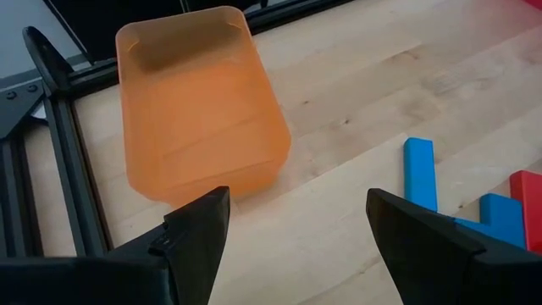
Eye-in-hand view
[request] Determine how far the end effector tips are from the orange tray at pixel column 207, row 135. In centimetres, please. Answer in a sentence.
[reply] The gap is 20.4 centimeters.
[request] Are my fingertips within 40 centimeters of the blue block at pixel column 418, row 158? True or false?
[reply] true
[request] Do you need to move left to be aligned with the red block at pixel column 526, row 180? True or false?
[reply] false
